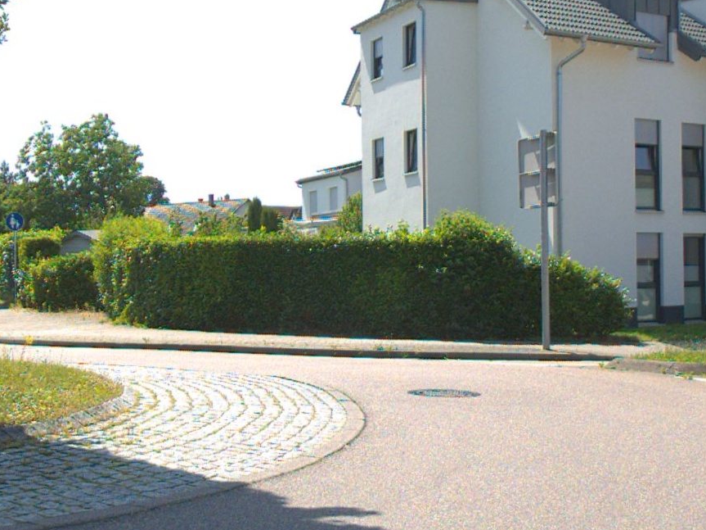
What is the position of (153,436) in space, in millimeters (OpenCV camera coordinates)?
(-1561, 1276, 10280)

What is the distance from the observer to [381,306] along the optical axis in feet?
90.8

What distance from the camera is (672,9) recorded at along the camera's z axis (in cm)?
3509

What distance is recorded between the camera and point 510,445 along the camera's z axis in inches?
416

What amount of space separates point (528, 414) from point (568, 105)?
20.7 meters

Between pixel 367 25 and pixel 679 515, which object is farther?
pixel 367 25

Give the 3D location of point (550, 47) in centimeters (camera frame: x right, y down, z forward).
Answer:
(480, -502, 3222)

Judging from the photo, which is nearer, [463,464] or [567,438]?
[463,464]

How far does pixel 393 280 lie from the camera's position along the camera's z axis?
27.6 m

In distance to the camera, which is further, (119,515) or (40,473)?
(40,473)

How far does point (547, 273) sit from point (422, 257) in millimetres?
2628

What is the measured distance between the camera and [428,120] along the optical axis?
35462 millimetres

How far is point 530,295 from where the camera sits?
90.6 feet

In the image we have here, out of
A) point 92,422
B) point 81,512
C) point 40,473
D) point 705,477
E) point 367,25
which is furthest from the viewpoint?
point 367,25

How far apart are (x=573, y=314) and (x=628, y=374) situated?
10479 millimetres

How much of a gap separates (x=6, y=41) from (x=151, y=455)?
13.9ft

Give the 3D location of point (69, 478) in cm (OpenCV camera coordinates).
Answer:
(-180, 129, 834)

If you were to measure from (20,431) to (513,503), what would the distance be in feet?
13.0

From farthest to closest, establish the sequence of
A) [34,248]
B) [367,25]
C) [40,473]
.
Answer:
[34,248], [367,25], [40,473]

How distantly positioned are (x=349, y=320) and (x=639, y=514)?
2032cm

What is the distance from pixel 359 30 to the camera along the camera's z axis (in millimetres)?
40173

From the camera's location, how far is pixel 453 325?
27.3 meters

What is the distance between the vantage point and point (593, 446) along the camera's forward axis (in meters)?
10.6
